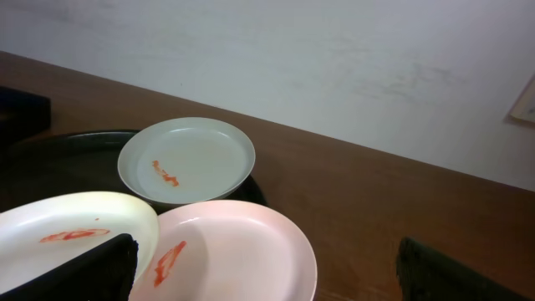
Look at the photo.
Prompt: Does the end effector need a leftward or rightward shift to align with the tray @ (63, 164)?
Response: left

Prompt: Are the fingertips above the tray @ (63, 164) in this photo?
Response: no

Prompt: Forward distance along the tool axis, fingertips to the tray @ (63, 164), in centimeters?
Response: 25.2

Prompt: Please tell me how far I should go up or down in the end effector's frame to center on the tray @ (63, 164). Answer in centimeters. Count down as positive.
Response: 9.9

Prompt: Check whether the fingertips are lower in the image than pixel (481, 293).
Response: no

